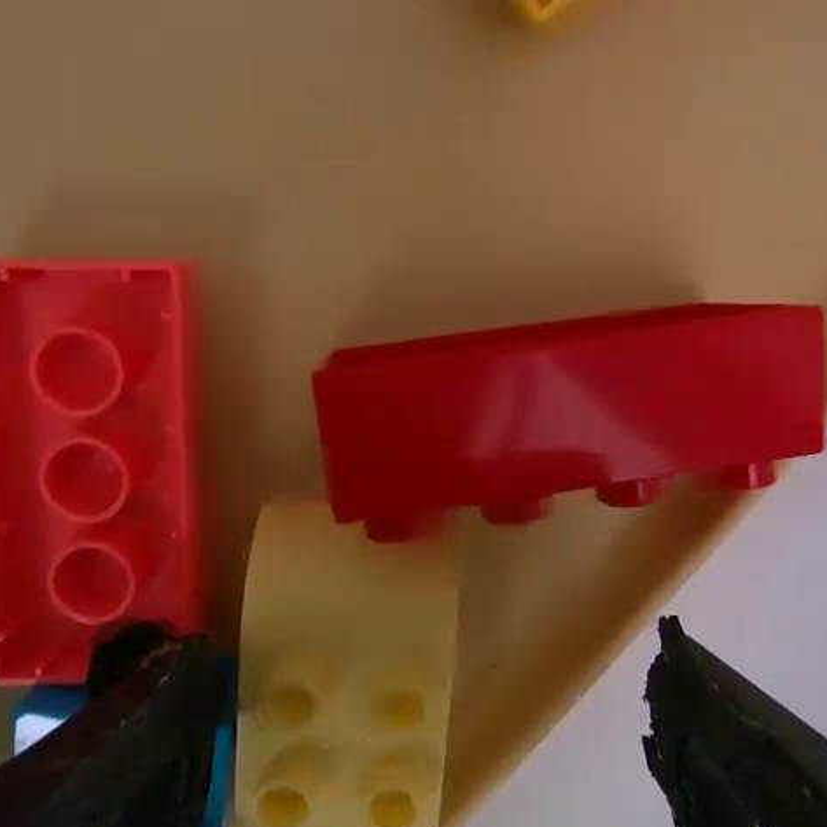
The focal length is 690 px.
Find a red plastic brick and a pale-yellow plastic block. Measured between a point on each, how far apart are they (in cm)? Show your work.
Red plastic brick: at (577, 404), depth: about 8.8 cm
Pale-yellow plastic block: at (348, 637), depth: about 9.9 cm
Gap in the image plane: about 4.5 cm
Depth gap = 9.9 - 8.8 = 1.1 cm
Straight-line distance = sqrt(gap in the image plane^2 + depth gap^2) = sqrt(4.5^2 + 1.1^2) = 4.6 cm
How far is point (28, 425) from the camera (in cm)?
10.2
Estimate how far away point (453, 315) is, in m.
0.115
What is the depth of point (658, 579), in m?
0.121
